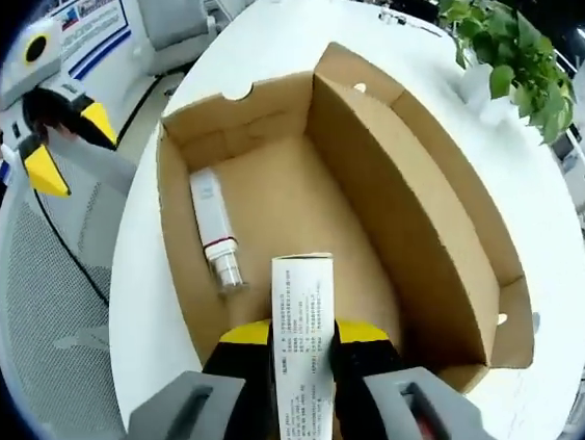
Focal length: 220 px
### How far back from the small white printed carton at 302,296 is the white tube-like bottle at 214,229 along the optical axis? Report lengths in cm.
8.4 cm

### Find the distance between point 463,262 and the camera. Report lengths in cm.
11.1 cm

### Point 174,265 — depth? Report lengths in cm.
11.0 cm

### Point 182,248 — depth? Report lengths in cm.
13.3 cm

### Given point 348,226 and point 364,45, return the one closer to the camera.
point 348,226

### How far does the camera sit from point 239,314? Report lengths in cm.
17.5 cm

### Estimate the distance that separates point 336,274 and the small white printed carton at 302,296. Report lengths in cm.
10.3 cm

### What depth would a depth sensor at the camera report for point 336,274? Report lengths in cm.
19.0 cm

